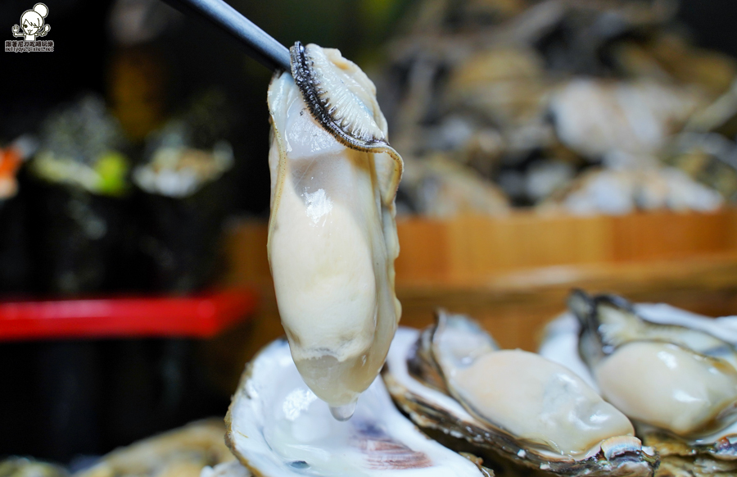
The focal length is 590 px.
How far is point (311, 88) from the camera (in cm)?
15.1
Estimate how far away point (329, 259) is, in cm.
15.0
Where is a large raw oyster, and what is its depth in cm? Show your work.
Position in the image: (333, 224)
Opposite edges: (317, 47), (343, 417)
Size in the image = √((343 − 317)² + (417 − 47)²) = 371 px
Real size ≈ 9.8 cm
Distance = focal length × real size ÷ size in the image = 590 × 9.8 ÷ 371 = 15.6 cm
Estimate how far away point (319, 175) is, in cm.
15.6
